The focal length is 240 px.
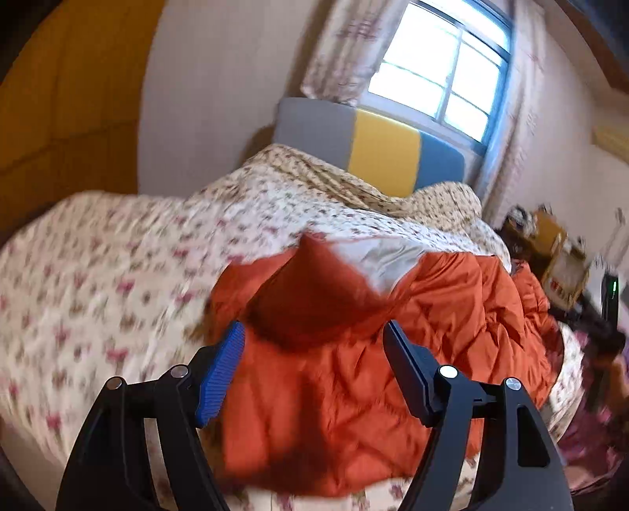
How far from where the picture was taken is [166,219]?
1.395 feet

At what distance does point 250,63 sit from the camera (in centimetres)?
99.2

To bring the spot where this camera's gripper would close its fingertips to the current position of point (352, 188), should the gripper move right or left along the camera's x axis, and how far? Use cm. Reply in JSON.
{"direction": "right", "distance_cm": 17.7}

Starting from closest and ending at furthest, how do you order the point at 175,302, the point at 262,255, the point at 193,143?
the point at 175,302 < the point at 262,255 < the point at 193,143

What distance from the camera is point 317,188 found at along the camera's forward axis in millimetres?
1078

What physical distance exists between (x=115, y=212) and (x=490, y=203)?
1.987 m

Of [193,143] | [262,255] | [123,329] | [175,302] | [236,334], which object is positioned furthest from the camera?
[193,143]

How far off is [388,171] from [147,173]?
1540mm

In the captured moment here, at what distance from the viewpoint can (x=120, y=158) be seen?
1010mm

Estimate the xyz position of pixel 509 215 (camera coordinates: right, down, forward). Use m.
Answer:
(1.562, -0.385, 1.453)

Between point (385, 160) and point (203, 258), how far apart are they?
3.402 feet

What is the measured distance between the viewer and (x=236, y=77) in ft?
3.393

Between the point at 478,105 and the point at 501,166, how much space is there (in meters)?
0.575

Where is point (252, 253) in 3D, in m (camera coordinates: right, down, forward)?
(-0.103, -0.017, 0.395)

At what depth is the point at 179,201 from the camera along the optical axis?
49.3cm

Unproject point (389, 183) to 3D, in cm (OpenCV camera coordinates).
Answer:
(37.4, -40.1, 112.8)

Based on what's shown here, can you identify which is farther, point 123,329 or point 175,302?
point 175,302

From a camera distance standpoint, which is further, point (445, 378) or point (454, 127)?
point (454, 127)

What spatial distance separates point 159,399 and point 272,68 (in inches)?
59.29

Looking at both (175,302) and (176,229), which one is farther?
(176,229)

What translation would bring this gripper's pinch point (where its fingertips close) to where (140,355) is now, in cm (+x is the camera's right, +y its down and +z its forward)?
(-18.7, 6.5, 6.8)

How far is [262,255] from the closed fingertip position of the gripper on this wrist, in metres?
0.288

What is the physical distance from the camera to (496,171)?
4.045ft

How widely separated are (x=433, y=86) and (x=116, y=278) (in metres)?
1.946

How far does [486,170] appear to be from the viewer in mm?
1302

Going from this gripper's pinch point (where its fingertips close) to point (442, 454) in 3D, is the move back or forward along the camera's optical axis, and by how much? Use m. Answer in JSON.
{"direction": "back", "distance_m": 0.091}

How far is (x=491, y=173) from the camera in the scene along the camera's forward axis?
1.255 metres
